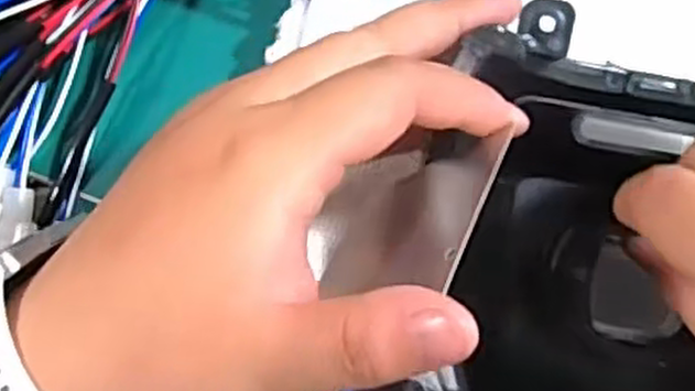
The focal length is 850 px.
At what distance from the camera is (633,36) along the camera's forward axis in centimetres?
29.7

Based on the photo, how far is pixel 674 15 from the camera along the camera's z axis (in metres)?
0.30

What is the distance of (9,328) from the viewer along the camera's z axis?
0.21 m

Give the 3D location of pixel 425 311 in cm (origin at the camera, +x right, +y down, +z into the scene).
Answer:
(1.5, 2.3, 16.9)

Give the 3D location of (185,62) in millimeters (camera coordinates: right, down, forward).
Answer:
(-59, -49, 303)

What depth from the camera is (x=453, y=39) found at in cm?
23.0

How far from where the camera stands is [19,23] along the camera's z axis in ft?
0.93

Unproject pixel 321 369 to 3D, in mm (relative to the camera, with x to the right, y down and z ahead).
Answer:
(-6, 36, 177)

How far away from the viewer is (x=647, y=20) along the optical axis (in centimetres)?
29.8

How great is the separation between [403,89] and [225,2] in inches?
4.97

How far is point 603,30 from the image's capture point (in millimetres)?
297

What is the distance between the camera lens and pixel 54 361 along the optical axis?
20.6cm

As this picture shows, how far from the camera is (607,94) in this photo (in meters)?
0.26
